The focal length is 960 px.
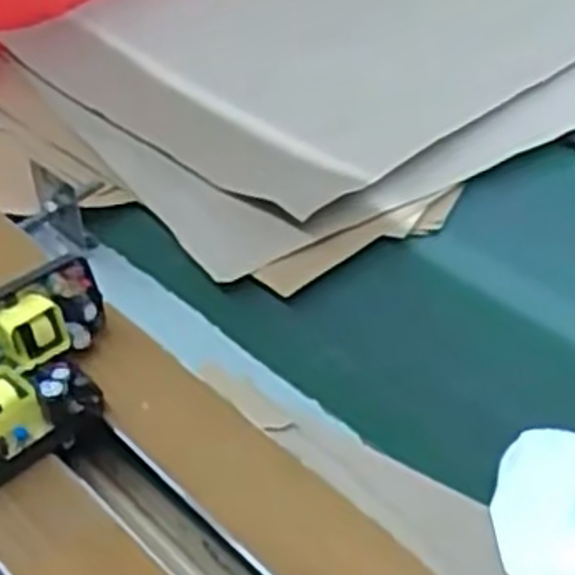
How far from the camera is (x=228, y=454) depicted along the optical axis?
0.415m

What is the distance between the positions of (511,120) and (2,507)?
44.5cm

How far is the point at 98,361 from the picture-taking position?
469mm

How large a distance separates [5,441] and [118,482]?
0.069 meters

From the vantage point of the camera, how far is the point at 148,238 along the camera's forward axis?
619mm

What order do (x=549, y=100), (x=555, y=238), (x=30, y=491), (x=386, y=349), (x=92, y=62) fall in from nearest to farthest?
(x=30, y=491)
(x=386, y=349)
(x=555, y=238)
(x=549, y=100)
(x=92, y=62)

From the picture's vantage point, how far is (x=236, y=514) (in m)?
0.395

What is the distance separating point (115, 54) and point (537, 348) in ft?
1.383

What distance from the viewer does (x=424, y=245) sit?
2.043 feet

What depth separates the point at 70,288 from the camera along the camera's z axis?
17.89 inches

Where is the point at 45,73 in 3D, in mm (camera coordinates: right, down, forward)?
(-194, -171, 777)

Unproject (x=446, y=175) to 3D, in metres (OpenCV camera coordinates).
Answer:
(0.106, -0.075, 0.646)

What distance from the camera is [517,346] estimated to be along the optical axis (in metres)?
0.552

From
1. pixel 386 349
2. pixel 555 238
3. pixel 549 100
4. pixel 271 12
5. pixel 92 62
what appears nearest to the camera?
pixel 386 349

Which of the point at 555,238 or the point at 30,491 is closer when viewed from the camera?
the point at 30,491

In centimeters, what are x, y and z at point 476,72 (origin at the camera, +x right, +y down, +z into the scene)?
(20.7, -23.5, 106.5)

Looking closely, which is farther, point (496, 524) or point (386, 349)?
point (386, 349)

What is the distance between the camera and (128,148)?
0.684 m

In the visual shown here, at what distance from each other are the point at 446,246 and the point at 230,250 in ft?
0.466

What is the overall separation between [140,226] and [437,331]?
0.209m

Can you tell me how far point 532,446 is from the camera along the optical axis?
44.1 cm

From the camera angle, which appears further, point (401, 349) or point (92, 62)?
point (92, 62)

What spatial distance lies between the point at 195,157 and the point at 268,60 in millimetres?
412
